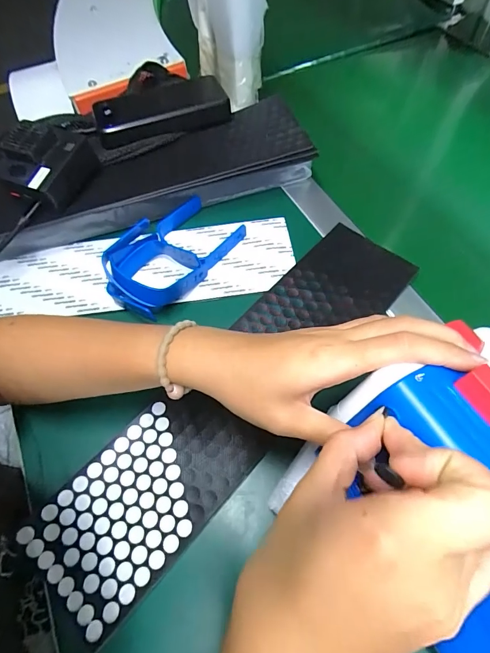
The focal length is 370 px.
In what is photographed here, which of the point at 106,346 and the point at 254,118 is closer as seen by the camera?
the point at 106,346

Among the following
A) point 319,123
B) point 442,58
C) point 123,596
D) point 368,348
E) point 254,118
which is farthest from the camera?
point 442,58

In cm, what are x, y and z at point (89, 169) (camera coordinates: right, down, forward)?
(-16.7, -16.8, 39.5)

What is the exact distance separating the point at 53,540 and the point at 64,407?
104 millimetres

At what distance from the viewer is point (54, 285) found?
1.272 ft

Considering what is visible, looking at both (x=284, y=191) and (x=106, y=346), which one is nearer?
(x=106, y=346)

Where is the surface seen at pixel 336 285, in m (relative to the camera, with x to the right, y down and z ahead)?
(0.094, -0.042, 0.377)

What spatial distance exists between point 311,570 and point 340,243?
33.3 cm

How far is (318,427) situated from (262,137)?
0.368 m

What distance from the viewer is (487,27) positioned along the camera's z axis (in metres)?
0.580

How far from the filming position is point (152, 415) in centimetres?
31.4

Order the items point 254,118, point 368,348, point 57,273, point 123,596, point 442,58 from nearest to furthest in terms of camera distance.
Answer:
point 368,348
point 123,596
point 57,273
point 254,118
point 442,58

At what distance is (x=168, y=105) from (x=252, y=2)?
5.25 inches

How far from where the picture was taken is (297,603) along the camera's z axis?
0.121 metres

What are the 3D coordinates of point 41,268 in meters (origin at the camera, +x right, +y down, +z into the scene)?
(-0.221, -0.063, 0.399)

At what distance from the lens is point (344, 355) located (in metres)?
0.187

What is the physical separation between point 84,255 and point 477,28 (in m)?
0.698

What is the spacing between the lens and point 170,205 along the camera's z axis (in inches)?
16.73

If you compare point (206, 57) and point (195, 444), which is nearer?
point (195, 444)

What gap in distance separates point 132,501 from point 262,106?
0.439 m

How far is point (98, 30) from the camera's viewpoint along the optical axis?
668mm

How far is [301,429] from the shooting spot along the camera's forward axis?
7.78 inches

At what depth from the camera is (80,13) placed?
26.09 inches
